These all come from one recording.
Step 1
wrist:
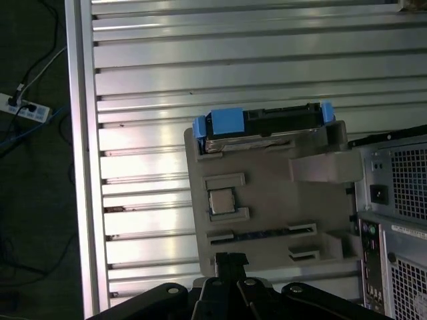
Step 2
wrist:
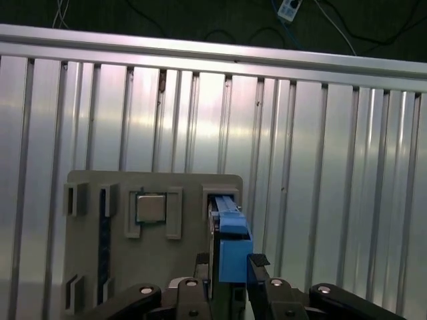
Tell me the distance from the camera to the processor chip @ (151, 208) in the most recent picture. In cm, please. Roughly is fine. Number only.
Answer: 30
